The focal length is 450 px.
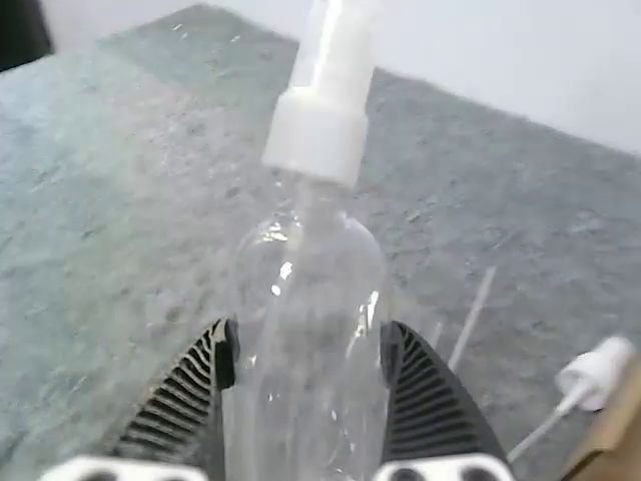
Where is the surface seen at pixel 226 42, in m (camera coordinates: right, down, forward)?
(-0.131, -0.253, 0.576)

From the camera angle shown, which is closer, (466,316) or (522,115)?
(466,316)

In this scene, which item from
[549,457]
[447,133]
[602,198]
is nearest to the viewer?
[549,457]

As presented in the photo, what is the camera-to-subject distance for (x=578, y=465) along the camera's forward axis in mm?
184

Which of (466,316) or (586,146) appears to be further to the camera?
(586,146)

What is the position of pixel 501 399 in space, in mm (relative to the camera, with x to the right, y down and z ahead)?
(89, 82, 236)

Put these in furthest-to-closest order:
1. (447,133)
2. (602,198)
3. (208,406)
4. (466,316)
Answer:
1. (447,133)
2. (602,198)
3. (466,316)
4. (208,406)

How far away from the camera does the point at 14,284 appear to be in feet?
0.970

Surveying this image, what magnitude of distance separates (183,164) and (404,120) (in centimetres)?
20.8

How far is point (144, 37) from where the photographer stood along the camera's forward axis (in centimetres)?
59.1

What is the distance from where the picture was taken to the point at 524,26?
0.397 meters

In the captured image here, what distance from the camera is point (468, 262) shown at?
304mm

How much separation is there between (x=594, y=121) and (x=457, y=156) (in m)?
0.127

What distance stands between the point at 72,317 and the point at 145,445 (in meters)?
0.232

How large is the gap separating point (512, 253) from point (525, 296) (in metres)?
0.038

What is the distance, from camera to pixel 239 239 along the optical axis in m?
0.322

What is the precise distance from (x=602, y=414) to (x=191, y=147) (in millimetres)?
361

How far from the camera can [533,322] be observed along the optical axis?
0.270 metres

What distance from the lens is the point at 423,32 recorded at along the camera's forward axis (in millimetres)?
464

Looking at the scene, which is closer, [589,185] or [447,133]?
[589,185]

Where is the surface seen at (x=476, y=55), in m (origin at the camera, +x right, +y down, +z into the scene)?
(0.141, -0.180, 0.439)

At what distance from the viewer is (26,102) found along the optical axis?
473 mm

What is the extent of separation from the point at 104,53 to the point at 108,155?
0.772 ft
